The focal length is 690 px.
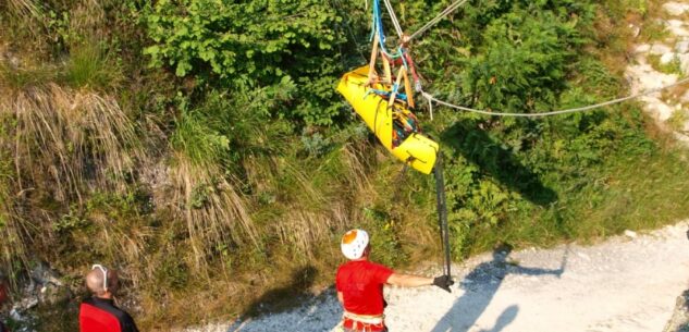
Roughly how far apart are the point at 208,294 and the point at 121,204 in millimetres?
1281

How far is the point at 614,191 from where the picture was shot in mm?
9055

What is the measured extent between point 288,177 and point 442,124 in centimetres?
223

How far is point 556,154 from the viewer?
9.09 meters

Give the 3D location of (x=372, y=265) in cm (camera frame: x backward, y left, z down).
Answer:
(-482, -20, 70)

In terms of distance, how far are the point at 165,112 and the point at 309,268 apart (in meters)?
2.34

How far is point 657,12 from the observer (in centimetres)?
1134

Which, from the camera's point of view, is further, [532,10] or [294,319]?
[532,10]

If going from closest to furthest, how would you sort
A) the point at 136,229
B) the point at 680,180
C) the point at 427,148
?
the point at 427,148
the point at 136,229
the point at 680,180

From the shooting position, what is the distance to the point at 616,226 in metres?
8.80

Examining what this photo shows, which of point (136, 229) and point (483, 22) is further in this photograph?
point (483, 22)

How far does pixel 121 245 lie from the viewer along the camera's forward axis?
6867 millimetres

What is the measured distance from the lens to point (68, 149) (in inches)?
273

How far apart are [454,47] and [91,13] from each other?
4616 mm

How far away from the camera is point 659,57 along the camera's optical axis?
10.8 meters

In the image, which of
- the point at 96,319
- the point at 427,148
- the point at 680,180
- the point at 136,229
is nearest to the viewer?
the point at 96,319

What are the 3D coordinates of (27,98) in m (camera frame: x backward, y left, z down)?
(-6.88, 3.18, -0.68)

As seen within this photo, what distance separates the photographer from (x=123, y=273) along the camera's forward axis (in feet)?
22.4

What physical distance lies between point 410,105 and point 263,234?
2.32 metres

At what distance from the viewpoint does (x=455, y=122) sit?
8.70 metres

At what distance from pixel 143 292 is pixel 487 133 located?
4622 mm

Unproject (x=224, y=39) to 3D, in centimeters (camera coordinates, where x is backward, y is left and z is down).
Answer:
(-732, 128, -135)

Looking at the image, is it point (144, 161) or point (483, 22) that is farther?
point (483, 22)
